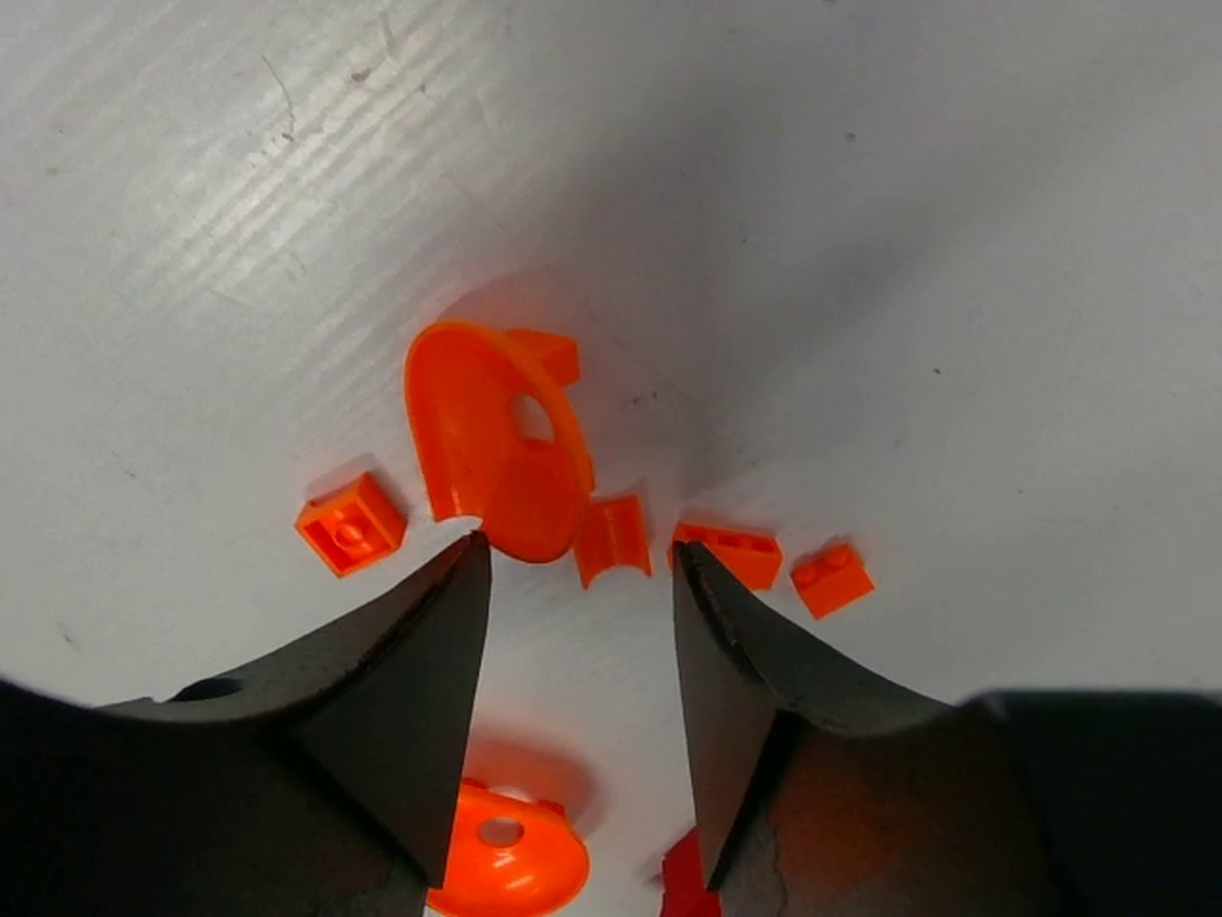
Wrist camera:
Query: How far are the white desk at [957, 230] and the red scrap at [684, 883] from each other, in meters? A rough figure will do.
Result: 0.18
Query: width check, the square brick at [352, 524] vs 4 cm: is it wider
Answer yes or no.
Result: No.
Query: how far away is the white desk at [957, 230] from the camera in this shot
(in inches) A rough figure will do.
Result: 6
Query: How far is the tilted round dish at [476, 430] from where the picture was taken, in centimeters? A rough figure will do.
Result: 15
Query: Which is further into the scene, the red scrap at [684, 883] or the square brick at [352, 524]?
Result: red scrap
